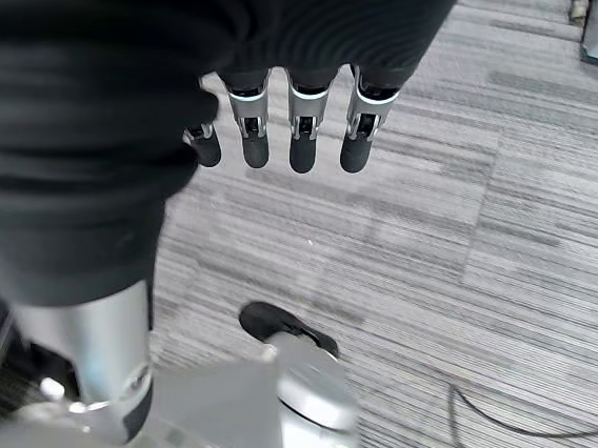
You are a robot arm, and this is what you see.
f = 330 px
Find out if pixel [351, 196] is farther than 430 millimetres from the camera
Yes
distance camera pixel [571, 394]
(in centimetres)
50.3 centimetres
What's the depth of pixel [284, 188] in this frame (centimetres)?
63.2 centimetres
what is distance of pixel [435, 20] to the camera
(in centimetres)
8.3 centimetres
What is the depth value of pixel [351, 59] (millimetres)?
88 millimetres
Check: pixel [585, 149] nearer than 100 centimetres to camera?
Yes
